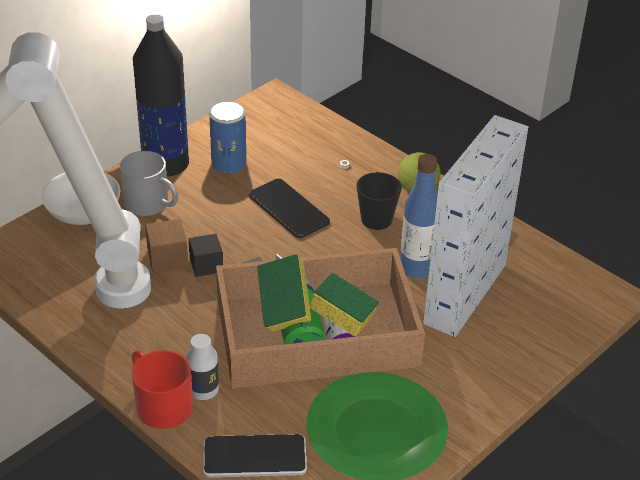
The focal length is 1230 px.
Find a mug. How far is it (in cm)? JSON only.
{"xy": [146, 183], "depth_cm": 214.6}
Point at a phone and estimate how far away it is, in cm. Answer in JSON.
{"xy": [254, 455], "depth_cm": 178.2}
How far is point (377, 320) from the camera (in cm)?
200.3
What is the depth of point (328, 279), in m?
1.933
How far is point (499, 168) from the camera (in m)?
1.855
